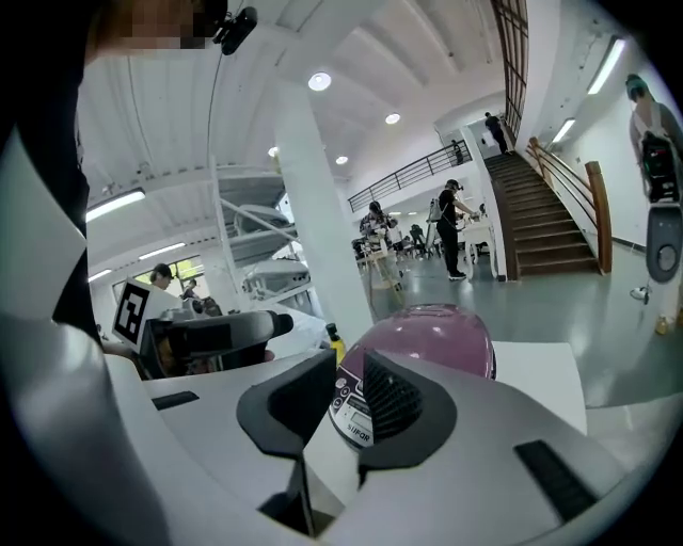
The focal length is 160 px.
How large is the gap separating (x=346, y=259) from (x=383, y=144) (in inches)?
286.41

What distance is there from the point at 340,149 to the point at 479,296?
758.5 centimetres

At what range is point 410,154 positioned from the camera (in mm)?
5319

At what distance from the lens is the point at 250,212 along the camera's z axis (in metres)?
0.907

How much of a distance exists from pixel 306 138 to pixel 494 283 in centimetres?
265.4

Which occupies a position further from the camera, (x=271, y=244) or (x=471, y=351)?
(x=271, y=244)

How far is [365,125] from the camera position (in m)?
5.177

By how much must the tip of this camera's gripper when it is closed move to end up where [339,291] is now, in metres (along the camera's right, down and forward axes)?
(-0.056, 0.071, 0.882)

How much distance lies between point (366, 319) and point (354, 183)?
777.7 cm

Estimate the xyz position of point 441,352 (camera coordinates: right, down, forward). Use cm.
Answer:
(13.8, 12.3, 21.1)

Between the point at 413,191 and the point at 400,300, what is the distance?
5007 mm

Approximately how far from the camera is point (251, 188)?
1.047 metres

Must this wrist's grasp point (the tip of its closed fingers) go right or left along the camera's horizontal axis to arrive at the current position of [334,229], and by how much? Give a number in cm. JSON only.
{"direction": "left", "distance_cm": 8.9}

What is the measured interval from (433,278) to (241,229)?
2.982 m

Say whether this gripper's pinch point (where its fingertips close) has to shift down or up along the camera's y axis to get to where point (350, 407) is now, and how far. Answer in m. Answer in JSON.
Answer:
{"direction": "down", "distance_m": 0.138}

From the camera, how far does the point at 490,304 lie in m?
1.415

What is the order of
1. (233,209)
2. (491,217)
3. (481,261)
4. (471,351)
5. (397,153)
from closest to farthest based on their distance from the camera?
1. (471,351)
2. (233,209)
3. (491,217)
4. (481,261)
5. (397,153)

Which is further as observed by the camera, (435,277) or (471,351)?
(435,277)

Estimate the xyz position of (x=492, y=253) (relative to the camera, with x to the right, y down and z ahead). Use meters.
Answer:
(1.976, -0.257, 1.804)

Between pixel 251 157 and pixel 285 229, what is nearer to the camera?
pixel 285 229

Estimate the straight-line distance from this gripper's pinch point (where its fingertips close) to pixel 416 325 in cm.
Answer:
23.3

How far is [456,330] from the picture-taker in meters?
0.240

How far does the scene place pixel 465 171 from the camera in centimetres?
407.1

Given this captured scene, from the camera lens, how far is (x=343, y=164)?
22.374ft

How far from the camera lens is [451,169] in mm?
4392

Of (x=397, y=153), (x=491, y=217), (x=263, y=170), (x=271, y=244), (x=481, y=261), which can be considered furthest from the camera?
(x=397, y=153)

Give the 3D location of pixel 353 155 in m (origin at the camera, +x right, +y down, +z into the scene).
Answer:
(0.167, -5.476, 6.596)
